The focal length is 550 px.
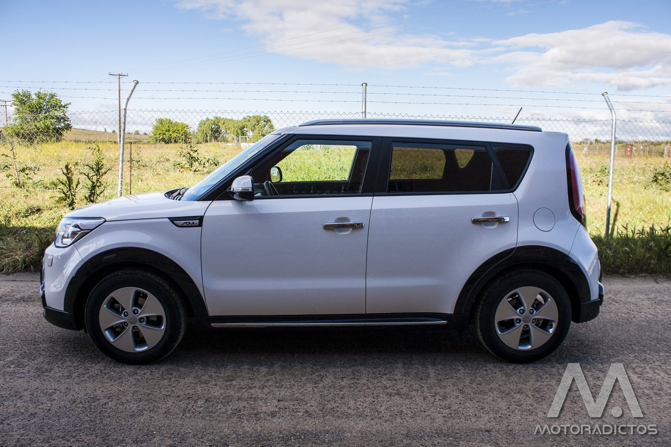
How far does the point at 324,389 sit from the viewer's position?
11.8ft

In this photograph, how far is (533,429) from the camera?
3061 mm

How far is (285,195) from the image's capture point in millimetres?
3945

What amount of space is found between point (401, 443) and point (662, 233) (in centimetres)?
643

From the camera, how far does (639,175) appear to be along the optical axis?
2072 centimetres

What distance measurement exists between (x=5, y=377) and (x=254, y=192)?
6.87 ft

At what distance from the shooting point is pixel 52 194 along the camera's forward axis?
11.1 metres

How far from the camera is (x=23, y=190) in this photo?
433 inches

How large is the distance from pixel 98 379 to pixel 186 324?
2.20 feet

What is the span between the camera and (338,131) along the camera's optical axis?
405cm

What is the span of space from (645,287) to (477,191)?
12.2ft

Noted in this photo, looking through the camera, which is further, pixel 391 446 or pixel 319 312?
pixel 319 312

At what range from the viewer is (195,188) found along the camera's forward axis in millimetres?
4238

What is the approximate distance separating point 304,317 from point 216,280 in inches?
26.9

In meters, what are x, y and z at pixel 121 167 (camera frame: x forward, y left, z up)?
(8.49, 3.33, 0.87)

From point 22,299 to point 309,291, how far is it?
139 inches

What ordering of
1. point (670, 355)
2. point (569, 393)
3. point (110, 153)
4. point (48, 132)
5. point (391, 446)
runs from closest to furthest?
point (391, 446) < point (569, 393) < point (670, 355) < point (48, 132) < point (110, 153)

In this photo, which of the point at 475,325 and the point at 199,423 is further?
the point at 475,325

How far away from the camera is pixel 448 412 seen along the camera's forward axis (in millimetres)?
3262

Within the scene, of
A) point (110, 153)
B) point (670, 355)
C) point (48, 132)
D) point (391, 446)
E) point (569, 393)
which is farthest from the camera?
point (110, 153)

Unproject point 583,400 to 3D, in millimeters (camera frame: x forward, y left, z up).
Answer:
(3467, -1573, -1120)

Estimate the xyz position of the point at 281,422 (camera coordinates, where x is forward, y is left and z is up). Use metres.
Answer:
(3.11, 0.31, -1.13)

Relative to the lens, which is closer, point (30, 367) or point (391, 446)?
point (391, 446)
